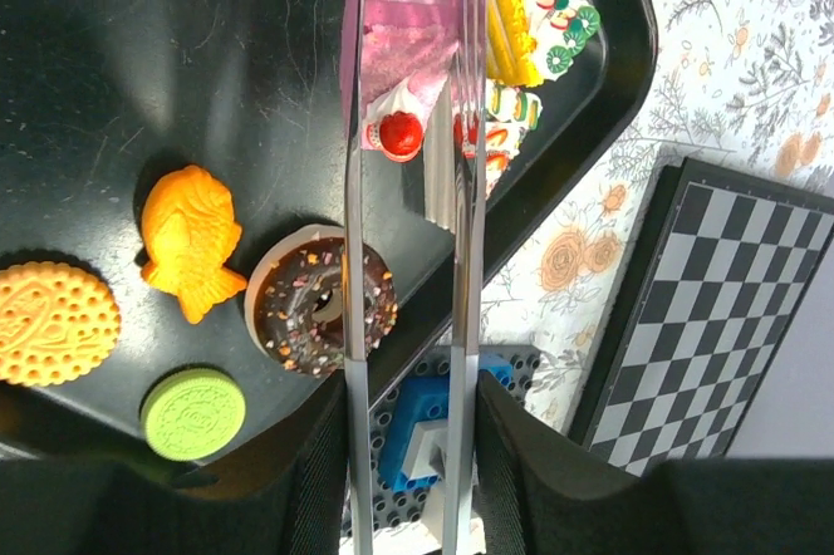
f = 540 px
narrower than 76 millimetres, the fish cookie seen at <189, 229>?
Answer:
yes
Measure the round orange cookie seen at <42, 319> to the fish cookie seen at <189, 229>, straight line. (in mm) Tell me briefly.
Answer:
Approximately 60 millimetres.
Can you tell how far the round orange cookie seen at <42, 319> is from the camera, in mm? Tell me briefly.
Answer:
Around 190 millimetres.
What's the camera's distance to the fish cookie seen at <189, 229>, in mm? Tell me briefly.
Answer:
200 millimetres, roughly.
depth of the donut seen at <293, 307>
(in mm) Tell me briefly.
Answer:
Looks like 223 millimetres.
